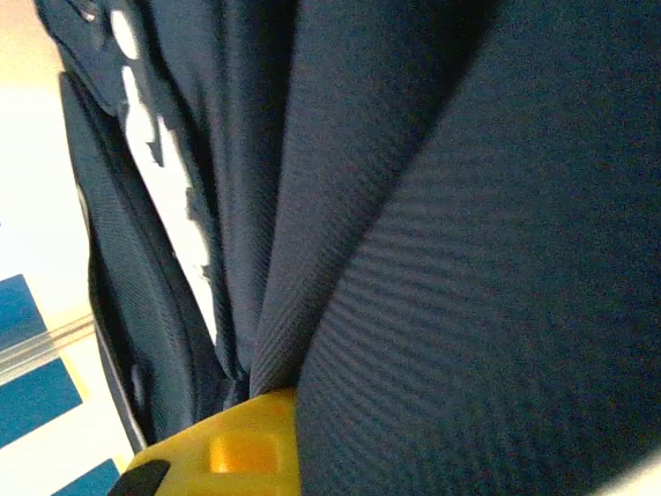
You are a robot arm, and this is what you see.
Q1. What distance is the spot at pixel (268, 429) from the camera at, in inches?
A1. About 2.9 in

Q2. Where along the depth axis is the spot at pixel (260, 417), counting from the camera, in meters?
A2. About 0.076 m

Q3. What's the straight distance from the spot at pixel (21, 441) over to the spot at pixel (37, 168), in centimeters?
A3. About 53.8 cm

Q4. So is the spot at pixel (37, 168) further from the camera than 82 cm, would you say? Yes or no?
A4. No

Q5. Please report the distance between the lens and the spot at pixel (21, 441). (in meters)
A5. About 0.740 m

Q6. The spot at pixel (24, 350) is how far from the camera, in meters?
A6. About 0.787 m

